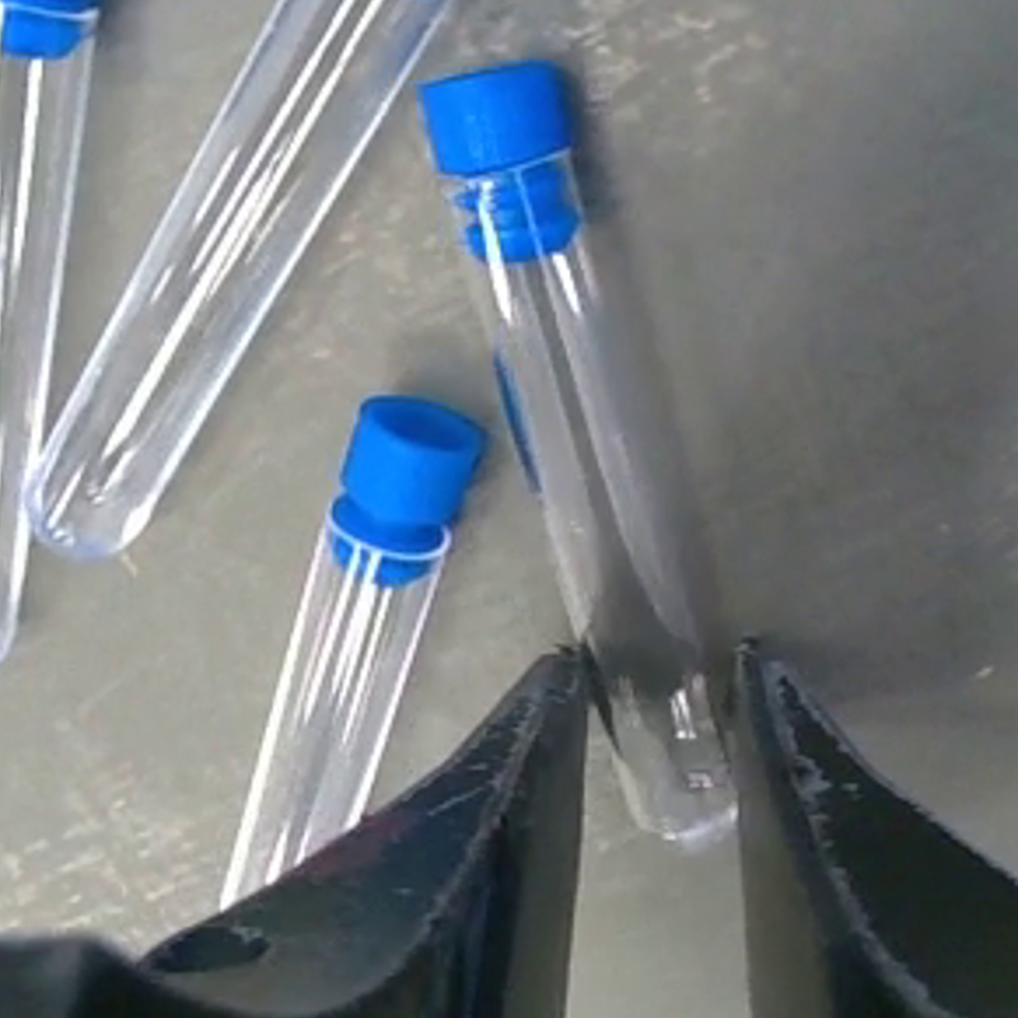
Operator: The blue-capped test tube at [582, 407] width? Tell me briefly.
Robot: About 0.6 in, judging by the image.
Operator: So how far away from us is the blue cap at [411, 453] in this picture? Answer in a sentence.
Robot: I'd estimate 5.3 in.
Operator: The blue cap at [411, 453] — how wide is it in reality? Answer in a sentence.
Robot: I'd estimate 0.5 in.
